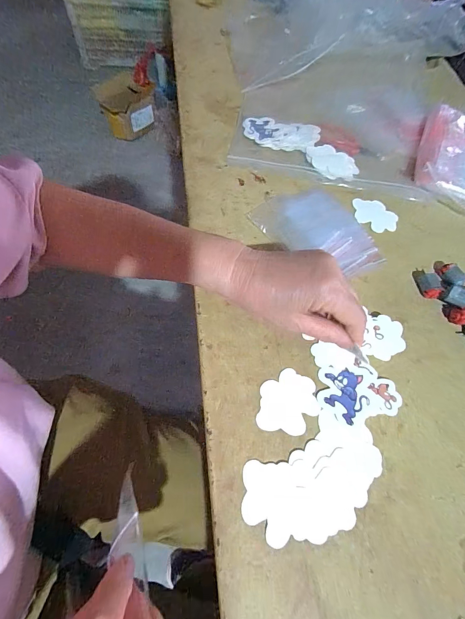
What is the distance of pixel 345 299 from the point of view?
242 millimetres

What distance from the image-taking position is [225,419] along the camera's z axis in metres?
0.268

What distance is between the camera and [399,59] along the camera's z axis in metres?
0.517

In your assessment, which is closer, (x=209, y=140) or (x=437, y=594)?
(x=437, y=594)

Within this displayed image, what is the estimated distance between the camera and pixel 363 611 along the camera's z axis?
0.215 metres

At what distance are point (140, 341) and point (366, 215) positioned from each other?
1.213 ft

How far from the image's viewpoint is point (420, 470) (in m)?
0.262

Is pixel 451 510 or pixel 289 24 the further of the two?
pixel 289 24

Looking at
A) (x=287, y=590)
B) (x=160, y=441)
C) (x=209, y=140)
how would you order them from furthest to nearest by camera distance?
1. (x=209, y=140)
2. (x=160, y=441)
3. (x=287, y=590)

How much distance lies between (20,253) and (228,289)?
19.3cm

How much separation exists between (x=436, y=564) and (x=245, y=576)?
0.483 feet

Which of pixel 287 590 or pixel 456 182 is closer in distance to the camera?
pixel 287 590

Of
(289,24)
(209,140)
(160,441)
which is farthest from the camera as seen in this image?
(289,24)

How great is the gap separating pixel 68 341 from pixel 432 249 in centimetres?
50.9

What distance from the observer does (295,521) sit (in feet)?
0.775

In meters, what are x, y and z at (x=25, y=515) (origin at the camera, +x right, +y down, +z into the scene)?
(-0.185, 0.183, 0.268)

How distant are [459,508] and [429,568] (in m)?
0.054

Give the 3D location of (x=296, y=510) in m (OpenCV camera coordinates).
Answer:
(0.051, 0.160, 0.240)

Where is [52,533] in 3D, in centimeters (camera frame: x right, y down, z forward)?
(-18.2, 22.6, 30.3)

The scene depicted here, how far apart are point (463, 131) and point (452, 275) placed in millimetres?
269

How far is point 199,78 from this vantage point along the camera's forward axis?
0.512 metres

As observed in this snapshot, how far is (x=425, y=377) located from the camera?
30.2 cm

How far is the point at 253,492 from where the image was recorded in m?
0.244
